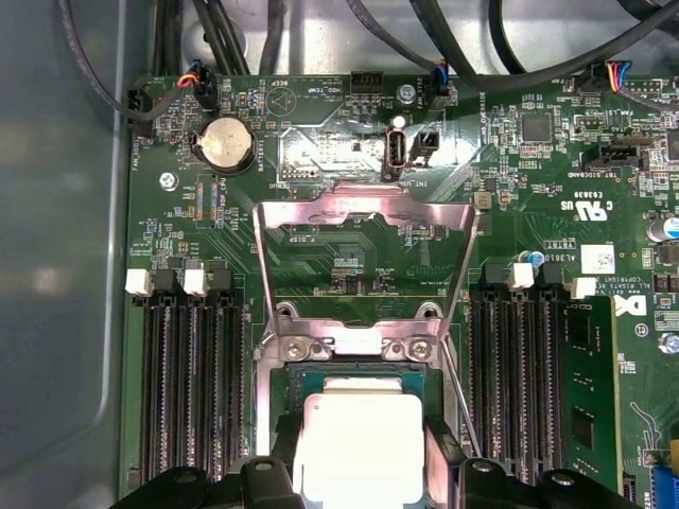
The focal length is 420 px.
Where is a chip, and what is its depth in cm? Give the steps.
Pixel: (536, 124)
Edges: (521, 127), (551, 127)
Span in the image = 551 - 521 = 30 px
Physical span ≈ 1.2 cm
Distance from the camera = focal length * physical span / span in the image = 420 * 1.2 / 30 = 16.8 cm
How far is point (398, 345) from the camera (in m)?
0.158
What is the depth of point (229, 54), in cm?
18.1
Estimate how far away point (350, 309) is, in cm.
16.2
